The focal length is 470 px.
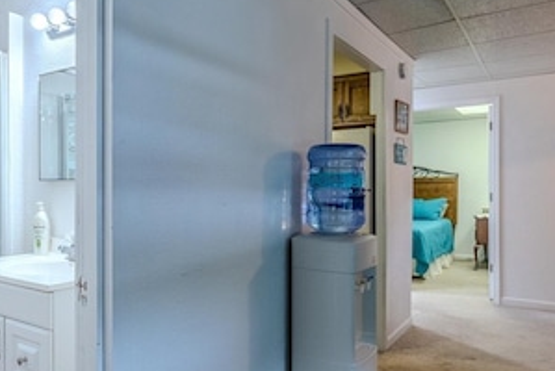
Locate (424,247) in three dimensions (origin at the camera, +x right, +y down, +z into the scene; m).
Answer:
(1.82, 0.80, 6.17)

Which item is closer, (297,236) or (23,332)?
(23,332)

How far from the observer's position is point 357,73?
3824 mm

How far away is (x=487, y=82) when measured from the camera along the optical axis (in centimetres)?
523

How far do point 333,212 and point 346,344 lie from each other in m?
0.69

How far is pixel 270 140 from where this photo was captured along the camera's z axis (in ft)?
6.95

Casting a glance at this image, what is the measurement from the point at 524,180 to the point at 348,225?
3.31 m

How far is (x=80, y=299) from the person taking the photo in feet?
4.34

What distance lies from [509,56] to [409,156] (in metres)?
1.26

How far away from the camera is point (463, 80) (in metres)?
5.19

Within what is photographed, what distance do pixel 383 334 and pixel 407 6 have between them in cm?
230

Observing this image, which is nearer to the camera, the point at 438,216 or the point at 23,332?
the point at 23,332

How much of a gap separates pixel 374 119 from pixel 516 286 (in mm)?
2663

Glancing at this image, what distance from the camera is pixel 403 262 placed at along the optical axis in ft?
13.1

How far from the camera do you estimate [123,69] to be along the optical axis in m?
1.36

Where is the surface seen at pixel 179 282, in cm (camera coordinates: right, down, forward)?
(-35, 33, 156)

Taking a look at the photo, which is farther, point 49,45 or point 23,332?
point 49,45

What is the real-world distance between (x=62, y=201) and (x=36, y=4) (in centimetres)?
117

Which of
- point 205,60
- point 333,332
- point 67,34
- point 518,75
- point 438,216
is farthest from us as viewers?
point 438,216

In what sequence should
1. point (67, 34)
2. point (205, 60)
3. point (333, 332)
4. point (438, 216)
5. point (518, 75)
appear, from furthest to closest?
point (438, 216)
point (518, 75)
point (67, 34)
point (333, 332)
point (205, 60)

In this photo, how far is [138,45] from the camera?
4.63 ft

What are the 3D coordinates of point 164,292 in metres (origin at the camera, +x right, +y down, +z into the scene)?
(-0.38, 0.35, 1.50)

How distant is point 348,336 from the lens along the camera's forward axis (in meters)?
2.05
